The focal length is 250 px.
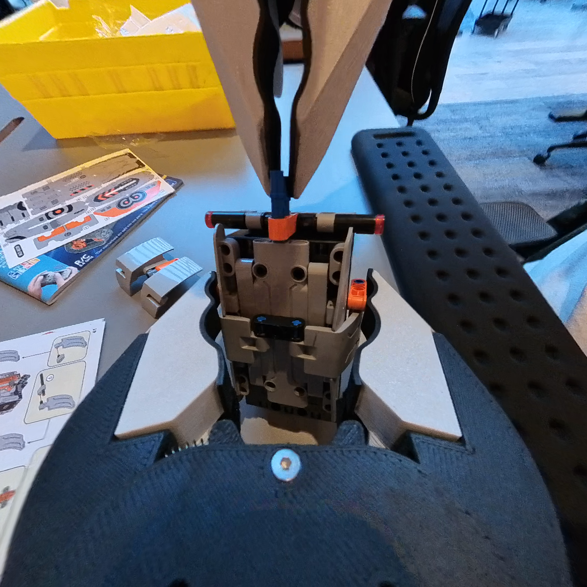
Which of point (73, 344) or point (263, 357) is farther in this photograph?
point (73, 344)

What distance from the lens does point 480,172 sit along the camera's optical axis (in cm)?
141.7

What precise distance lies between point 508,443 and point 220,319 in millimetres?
100

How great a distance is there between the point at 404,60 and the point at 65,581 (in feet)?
4.439

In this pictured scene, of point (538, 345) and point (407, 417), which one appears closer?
point (407, 417)

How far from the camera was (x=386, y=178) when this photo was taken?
0.262 metres

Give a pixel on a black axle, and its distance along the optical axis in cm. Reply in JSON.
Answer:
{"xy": [346, 219], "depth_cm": 9.9}

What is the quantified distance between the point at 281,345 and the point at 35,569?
0.085 metres

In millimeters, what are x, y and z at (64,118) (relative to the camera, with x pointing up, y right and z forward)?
(236, -310, 333)

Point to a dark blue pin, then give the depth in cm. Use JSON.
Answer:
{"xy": [279, 193], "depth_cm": 9.1}

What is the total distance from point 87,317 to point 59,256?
0.081 m

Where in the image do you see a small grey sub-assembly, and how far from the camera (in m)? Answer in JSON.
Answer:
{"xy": [155, 273], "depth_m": 0.210}

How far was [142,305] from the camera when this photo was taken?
20.7 centimetres

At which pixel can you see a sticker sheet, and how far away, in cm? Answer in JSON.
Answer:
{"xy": [79, 203], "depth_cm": 27.8}

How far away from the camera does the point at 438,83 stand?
962mm

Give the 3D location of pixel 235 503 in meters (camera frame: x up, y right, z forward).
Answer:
(-0.038, -0.011, 0.045)

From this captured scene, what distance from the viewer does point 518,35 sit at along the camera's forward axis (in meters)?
2.581

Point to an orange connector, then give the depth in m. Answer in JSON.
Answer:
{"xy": [282, 226], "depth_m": 0.094}

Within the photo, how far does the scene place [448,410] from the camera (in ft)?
0.209

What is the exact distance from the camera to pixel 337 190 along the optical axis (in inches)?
11.22

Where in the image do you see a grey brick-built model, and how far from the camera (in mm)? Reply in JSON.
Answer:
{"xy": [279, 317], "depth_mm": 108}

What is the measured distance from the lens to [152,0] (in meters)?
0.368

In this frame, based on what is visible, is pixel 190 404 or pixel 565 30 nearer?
pixel 190 404
